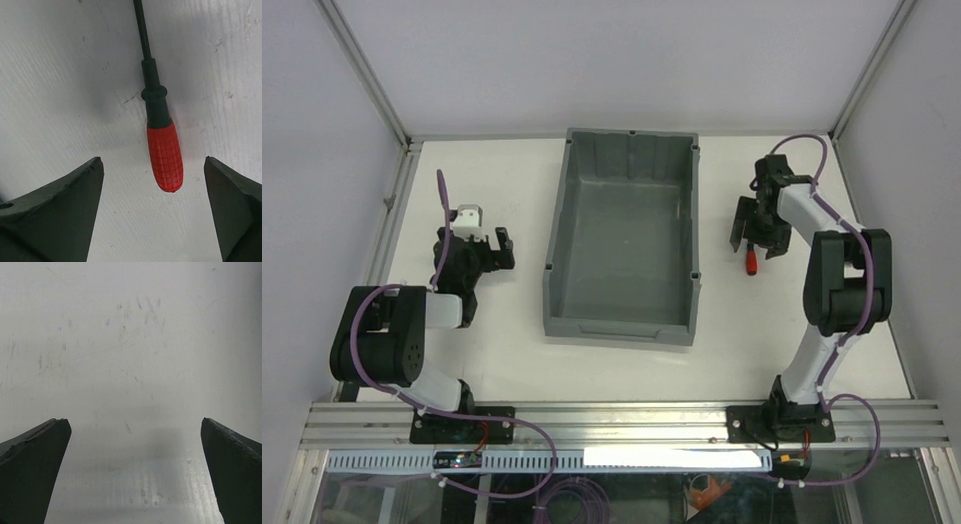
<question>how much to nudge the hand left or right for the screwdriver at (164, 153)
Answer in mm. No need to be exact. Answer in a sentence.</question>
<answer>The lateral move that lines the hand up with the screwdriver at (164, 153) is 7 mm to the right.</answer>
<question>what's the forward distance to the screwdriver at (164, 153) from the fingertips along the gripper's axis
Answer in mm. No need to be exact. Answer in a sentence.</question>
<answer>Along the gripper's pointing direction, the screwdriver at (164, 153) lies ahead of the fingertips by 8 mm.</answer>
